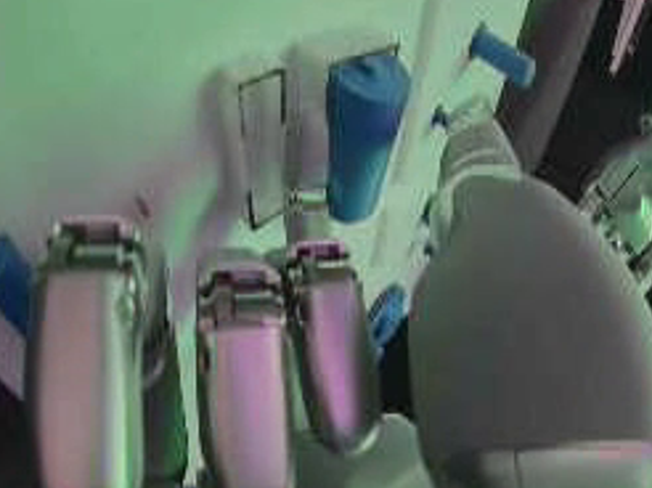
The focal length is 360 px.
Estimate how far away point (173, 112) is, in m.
0.11
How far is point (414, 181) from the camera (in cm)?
26.0
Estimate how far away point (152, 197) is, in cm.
11.3
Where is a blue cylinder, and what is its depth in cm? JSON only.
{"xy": [367, 96], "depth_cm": 12.6}
